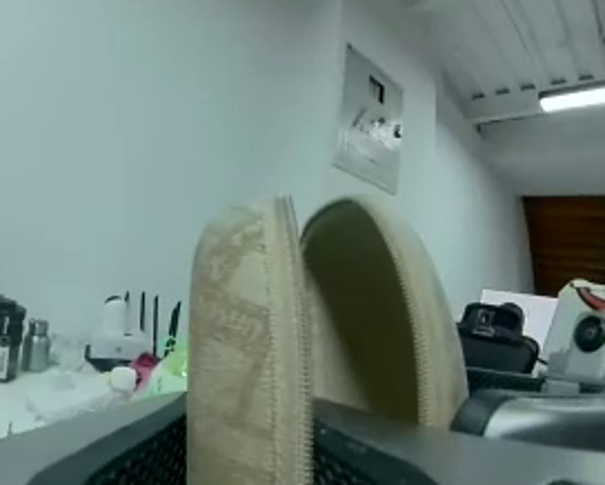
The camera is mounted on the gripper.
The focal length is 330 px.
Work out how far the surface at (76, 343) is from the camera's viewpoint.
0.89 meters
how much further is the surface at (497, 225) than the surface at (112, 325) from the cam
3.05 meters
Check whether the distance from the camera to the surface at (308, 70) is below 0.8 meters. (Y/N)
N
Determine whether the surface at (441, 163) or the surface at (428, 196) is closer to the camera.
The surface at (428, 196)
